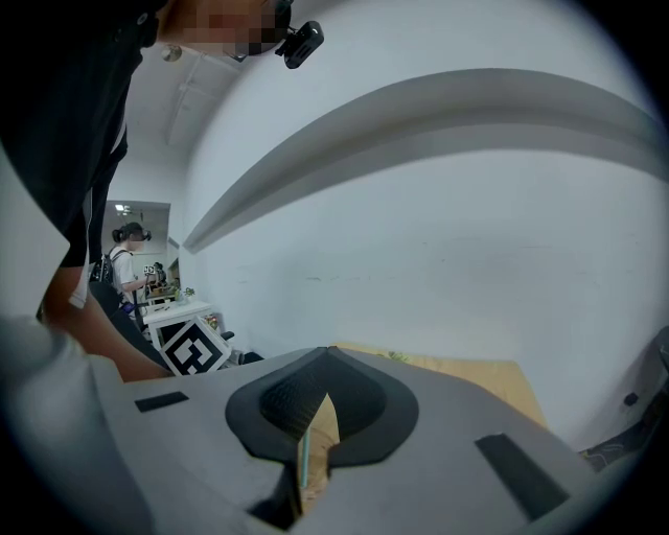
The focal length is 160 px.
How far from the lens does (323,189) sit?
56.2 cm

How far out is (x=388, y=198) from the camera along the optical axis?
43.9 centimetres

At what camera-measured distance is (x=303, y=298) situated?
2.129 feet

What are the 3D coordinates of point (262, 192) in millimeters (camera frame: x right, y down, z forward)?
(-382, -393, 760)

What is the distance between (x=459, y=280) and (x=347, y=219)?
381 millimetres

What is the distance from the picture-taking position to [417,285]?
411 millimetres

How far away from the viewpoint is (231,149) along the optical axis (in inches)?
26.54

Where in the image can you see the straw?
[305, 461]

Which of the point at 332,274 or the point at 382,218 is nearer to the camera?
the point at 382,218

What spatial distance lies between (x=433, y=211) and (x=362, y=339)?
458mm

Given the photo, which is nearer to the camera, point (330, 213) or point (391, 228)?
point (391, 228)

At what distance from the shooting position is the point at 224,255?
1.07 meters

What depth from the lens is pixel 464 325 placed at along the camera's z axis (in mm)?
341

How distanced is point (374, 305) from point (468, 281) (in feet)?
0.91

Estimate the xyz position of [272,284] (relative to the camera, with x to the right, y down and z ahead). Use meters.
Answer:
(-0.311, 0.094, 0.758)

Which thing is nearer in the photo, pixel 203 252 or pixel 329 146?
pixel 329 146

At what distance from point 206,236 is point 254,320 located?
42.39 inches

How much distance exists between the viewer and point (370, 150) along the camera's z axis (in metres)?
0.45
